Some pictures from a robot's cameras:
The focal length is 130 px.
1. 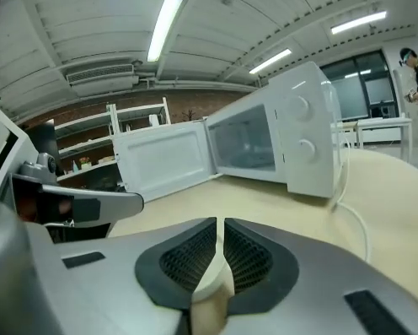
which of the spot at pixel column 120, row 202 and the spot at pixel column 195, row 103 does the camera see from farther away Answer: That would be the spot at pixel column 195, row 103.
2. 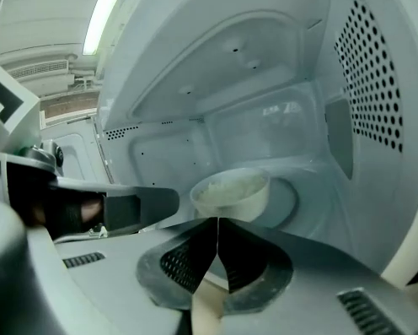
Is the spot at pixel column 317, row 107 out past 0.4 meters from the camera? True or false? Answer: false
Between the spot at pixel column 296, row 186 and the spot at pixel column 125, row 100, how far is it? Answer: 0.26 meters
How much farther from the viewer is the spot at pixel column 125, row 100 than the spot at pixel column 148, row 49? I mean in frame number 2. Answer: It's 0.05 meters deeper.
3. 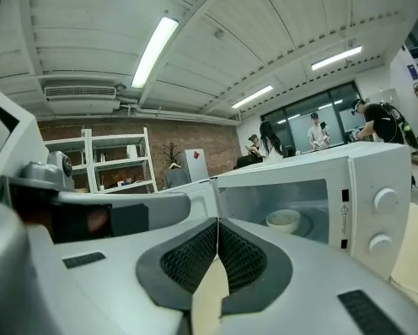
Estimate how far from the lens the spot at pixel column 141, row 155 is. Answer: I'd estimate 2.64 meters.
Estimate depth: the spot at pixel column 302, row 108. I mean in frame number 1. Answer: 0.16 meters from the camera.
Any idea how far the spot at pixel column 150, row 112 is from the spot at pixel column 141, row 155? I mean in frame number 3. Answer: It's about 1.01 meters.
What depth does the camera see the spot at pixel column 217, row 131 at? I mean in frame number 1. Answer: Maybe 0.53 meters.
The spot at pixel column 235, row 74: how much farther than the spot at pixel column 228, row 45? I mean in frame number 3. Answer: About 0.83 meters further away.
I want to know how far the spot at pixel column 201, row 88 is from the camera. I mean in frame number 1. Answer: Looks like 3.21 meters.
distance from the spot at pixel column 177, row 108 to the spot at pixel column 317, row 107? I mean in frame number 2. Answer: It comes to 0.27 meters.
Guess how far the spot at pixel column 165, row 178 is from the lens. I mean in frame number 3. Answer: 2.58 meters or so.
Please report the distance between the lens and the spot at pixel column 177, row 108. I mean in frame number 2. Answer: Estimated at 0.22 meters.
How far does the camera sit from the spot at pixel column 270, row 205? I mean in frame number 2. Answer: Close to 0.17 meters.
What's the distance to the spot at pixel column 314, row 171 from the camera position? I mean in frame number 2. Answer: I'd say 0.20 meters.
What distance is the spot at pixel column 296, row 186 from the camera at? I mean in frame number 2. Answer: About 0.18 meters.
